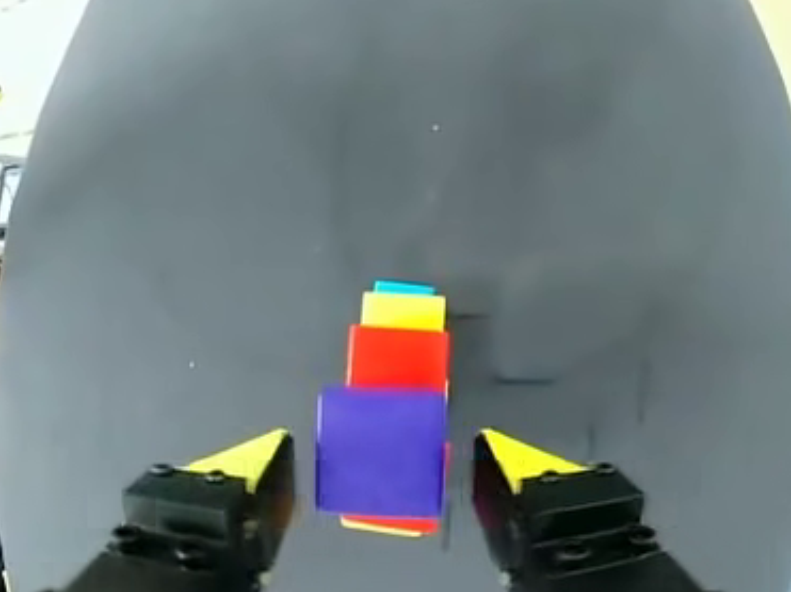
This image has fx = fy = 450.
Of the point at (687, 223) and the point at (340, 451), the point at (340, 451) is higher.
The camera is 10 inches above the table.
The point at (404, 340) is 5 inches above the table.
